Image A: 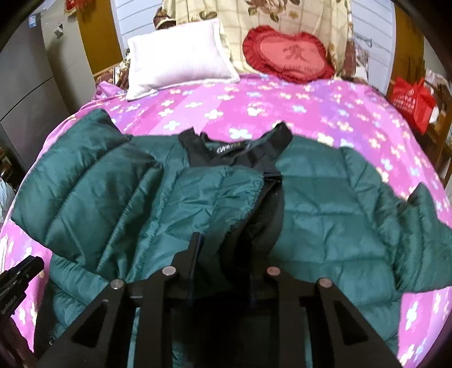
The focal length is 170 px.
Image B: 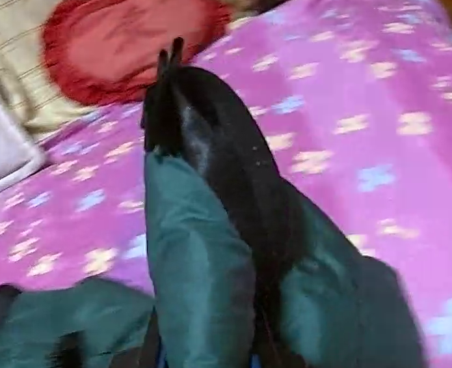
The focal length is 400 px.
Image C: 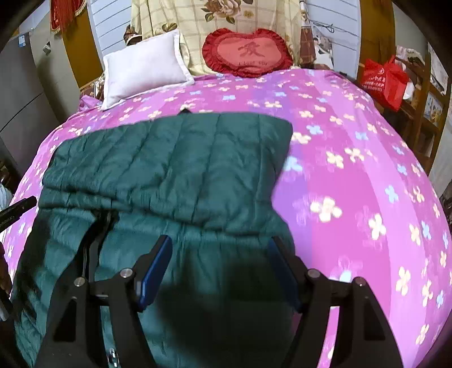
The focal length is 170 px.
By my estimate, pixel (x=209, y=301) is 12 cm from the camera.
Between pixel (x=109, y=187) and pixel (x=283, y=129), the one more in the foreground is pixel (x=109, y=187).
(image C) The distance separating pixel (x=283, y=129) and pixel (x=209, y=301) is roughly 21 cm.
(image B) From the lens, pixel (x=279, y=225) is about 12 cm away.
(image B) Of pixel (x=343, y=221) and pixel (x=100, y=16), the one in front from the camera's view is pixel (x=343, y=221).
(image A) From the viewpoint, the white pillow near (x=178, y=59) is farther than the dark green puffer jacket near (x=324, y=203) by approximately 31 cm.
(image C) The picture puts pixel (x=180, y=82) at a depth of 61 cm.
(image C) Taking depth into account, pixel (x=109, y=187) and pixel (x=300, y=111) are 42 cm apart.
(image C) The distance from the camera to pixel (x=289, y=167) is 24 cm.
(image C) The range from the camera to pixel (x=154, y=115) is 41 cm.
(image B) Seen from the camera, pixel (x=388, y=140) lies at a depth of 39 cm.
